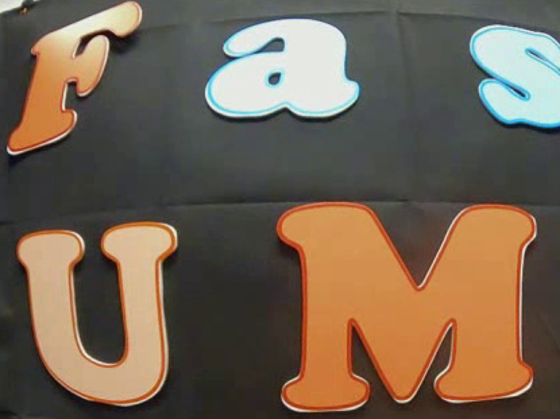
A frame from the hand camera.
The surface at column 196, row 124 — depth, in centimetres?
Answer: 65cm, roughly.
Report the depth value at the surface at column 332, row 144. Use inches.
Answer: 25in from the camera.
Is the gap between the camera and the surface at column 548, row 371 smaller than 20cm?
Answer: Nope
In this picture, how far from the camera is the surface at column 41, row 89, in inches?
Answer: 28in or so.
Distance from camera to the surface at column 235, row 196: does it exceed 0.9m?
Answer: Nope
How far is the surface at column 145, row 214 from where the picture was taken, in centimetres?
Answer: The surface at column 145, row 214 sits about 63cm away.
